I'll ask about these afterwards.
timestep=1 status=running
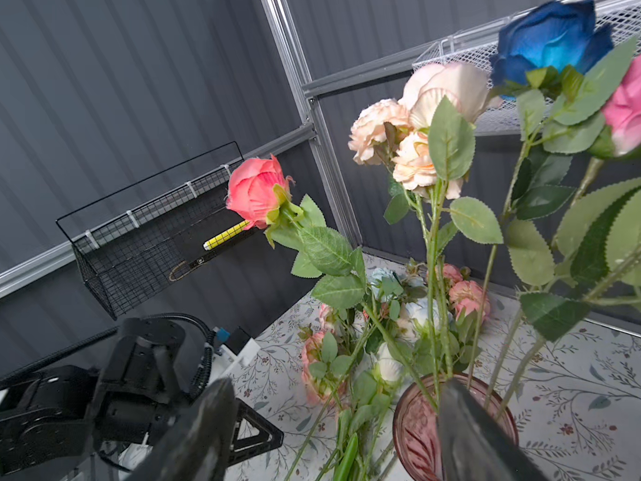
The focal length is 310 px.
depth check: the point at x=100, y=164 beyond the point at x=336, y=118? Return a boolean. False
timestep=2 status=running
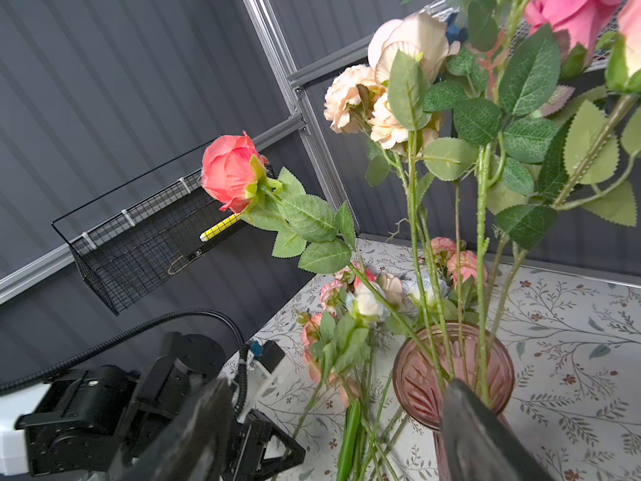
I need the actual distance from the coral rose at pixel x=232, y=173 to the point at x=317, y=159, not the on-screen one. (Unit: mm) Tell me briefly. Straight line: 619 millimetres.
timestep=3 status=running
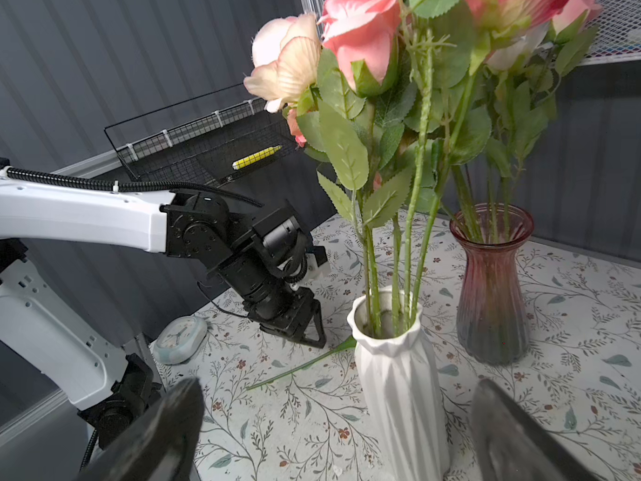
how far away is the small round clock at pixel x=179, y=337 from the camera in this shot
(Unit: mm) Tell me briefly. Depth: 695 millimetres.
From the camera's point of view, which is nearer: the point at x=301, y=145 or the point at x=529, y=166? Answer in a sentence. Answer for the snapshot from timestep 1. The point at x=529, y=166 is closest.
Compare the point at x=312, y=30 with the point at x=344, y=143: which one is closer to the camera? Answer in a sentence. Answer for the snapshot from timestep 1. The point at x=312, y=30 is the nearer one.
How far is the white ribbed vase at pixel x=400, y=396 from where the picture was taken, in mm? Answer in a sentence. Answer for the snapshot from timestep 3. It's roughly 296 millimetres from the lens.
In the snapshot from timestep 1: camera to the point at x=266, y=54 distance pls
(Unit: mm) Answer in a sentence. I'd estimate 756 millimetres.
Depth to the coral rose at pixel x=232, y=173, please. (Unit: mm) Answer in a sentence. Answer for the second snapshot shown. The camera is 312 millimetres from the coral rose at pixel x=232, y=173.
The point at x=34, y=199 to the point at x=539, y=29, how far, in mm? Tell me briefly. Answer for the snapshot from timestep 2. Roughly 759 millimetres.
